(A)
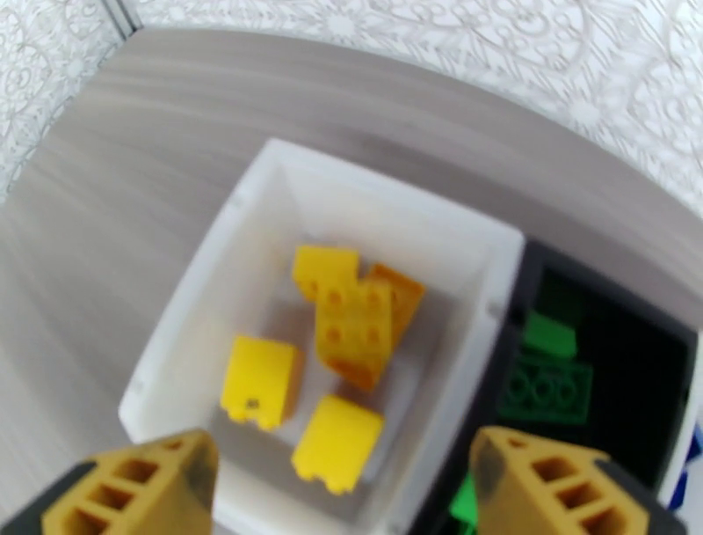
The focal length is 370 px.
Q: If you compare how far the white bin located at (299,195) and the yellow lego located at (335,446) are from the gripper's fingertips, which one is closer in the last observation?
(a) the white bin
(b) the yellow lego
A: b
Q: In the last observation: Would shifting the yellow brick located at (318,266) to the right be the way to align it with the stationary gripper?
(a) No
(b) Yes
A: b
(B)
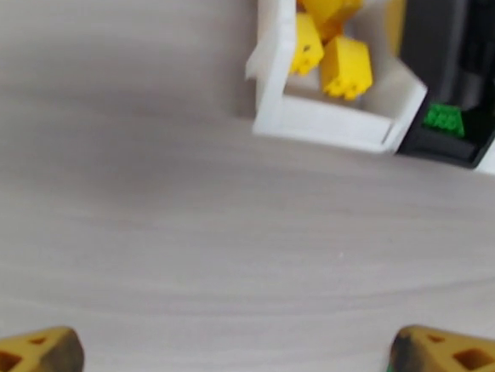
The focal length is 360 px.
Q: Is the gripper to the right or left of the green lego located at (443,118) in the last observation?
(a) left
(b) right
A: a
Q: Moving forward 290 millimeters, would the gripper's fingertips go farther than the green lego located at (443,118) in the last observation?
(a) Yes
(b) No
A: a
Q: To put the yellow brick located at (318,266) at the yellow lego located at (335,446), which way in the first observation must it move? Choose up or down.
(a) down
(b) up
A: a
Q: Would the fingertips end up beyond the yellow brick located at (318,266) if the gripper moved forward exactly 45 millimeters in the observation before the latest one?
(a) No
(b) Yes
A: a
